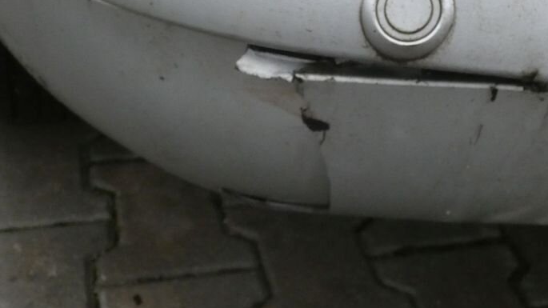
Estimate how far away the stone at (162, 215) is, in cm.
96.5
